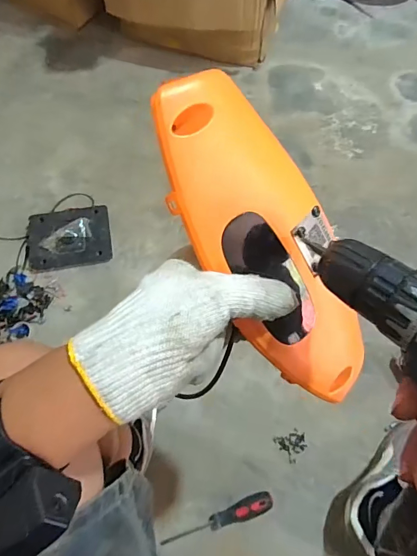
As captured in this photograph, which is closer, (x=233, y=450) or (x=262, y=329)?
(x=262, y=329)

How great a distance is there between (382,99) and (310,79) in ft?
0.680

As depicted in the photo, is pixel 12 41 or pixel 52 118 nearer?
pixel 52 118

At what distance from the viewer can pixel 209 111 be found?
0.245 m

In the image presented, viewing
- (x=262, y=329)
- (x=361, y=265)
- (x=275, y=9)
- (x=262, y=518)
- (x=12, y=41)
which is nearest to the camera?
(x=361, y=265)

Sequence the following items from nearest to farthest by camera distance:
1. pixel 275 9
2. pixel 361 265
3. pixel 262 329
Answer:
pixel 361 265, pixel 262 329, pixel 275 9

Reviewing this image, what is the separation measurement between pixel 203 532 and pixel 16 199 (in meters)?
0.774

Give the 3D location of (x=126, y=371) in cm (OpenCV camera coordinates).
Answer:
(-4.8, 5.4, 24.4)

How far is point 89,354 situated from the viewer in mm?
244

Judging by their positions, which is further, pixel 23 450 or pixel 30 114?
pixel 30 114

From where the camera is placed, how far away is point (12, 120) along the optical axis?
982 mm

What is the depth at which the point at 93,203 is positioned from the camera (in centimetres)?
94.9

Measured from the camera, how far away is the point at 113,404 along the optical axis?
0.829ft

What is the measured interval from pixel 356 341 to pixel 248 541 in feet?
1.718

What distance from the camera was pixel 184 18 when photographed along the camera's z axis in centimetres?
98.3

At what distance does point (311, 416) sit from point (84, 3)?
123.3 cm

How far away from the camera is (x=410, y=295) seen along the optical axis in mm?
224

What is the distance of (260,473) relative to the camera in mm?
769

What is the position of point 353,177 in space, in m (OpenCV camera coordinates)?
(0.368, -0.257, 1.011)

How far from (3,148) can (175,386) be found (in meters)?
0.904

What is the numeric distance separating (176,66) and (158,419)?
974mm

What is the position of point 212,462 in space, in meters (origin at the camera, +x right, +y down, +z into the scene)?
(0.007, 0.336, 0.782)

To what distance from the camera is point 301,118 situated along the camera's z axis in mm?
1058
